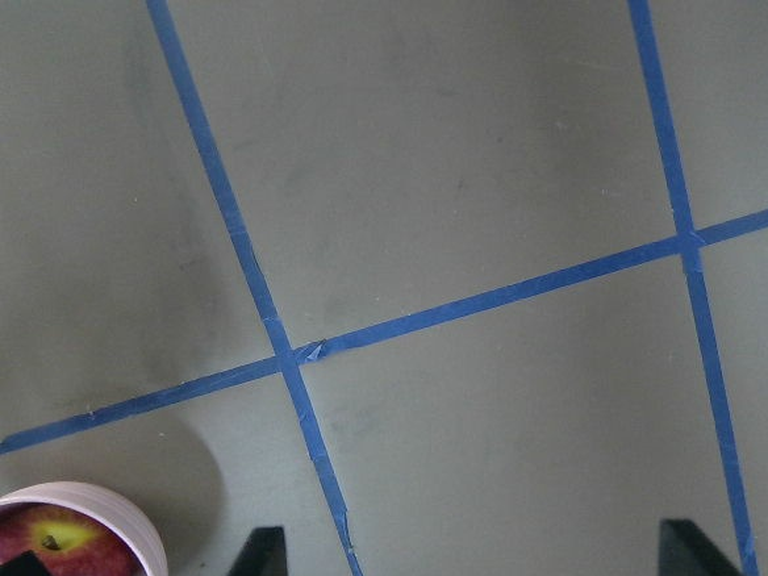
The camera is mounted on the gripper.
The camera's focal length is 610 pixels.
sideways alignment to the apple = Left: 7.3 in
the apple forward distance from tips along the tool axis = 5.8 in
